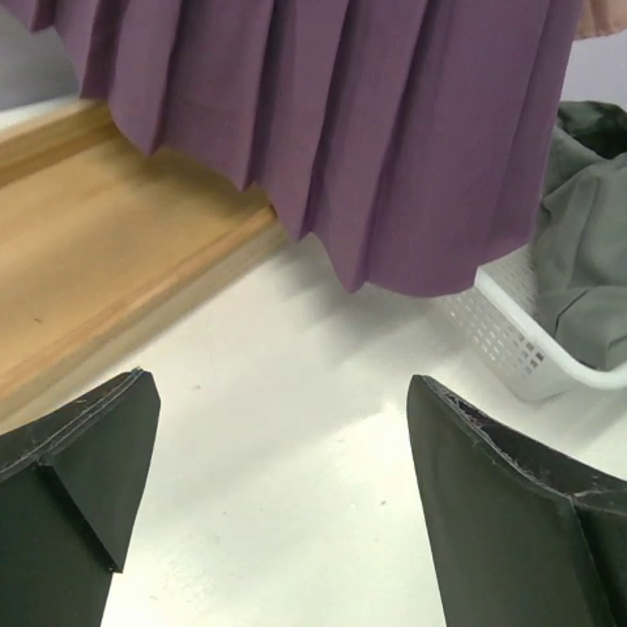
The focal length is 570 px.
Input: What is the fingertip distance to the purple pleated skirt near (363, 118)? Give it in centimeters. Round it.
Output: 27
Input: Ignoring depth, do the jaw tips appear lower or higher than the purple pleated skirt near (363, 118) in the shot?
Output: lower
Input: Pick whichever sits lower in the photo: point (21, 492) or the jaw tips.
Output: point (21, 492)
